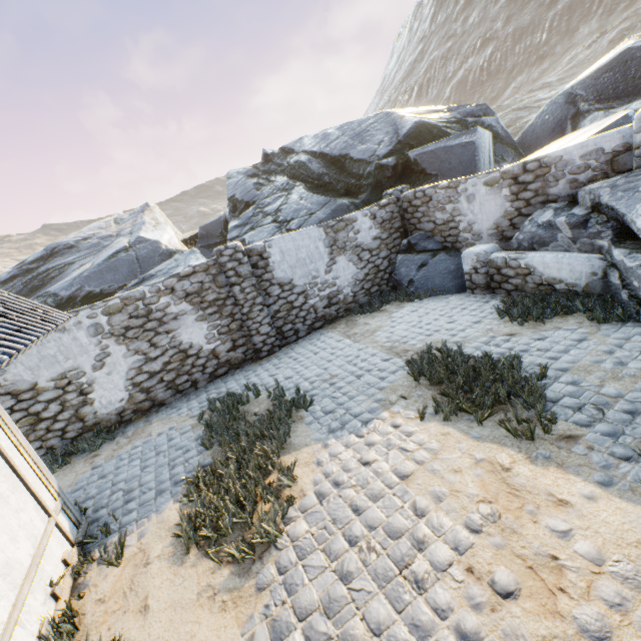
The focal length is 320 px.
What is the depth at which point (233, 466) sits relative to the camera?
191 inches

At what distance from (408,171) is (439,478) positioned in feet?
39.0

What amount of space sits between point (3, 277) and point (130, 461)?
61.5 ft

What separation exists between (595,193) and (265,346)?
26.2 ft

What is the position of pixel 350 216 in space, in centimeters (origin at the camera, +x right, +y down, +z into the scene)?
(91, -319, 988)

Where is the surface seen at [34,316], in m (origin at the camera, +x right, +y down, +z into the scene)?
(-3.59, -0.04, 4.02)

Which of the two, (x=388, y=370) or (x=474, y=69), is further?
(x=474, y=69)

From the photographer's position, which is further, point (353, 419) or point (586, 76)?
point (586, 76)

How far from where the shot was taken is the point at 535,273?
7254 mm

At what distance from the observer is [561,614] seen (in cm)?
242

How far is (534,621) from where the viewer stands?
2434 millimetres

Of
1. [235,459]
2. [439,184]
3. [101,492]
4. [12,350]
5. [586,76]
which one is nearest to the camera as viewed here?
[12,350]

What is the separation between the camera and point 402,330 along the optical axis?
804 centimetres

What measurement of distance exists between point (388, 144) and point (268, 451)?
13007 mm

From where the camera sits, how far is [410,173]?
41.1 feet

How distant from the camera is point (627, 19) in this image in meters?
42.4

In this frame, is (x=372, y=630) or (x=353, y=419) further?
(x=353, y=419)

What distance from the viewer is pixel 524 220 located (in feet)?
25.5

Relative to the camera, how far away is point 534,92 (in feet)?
143

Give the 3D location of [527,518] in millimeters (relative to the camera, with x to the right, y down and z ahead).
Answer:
(2012, 1924, 3117)

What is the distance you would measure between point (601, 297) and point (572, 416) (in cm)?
342

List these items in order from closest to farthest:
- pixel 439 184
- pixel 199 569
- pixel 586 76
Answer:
pixel 199 569, pixel 439 184, pixel 586 76

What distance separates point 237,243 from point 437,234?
6026 mm
